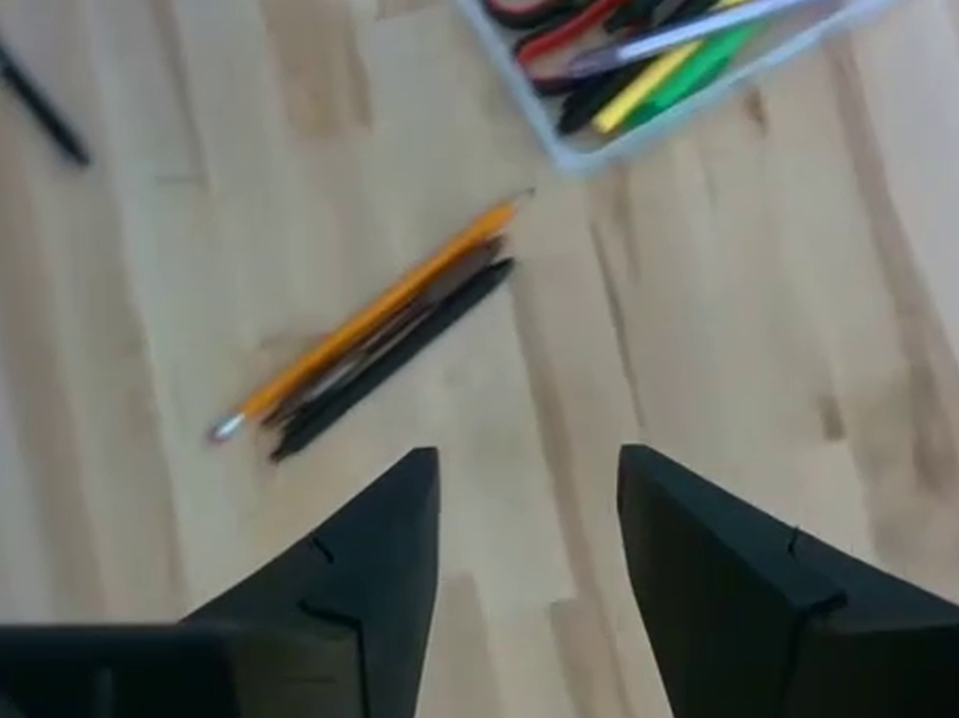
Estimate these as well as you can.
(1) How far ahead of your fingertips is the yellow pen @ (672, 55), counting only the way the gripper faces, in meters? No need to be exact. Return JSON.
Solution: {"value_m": 0.24}
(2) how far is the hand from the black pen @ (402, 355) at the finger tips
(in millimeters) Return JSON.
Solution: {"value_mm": 215}
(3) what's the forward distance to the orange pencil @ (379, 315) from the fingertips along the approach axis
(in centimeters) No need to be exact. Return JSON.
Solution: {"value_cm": 21}
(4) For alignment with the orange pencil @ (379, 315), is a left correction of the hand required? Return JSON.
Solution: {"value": true}
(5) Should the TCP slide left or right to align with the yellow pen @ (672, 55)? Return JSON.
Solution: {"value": "right"}
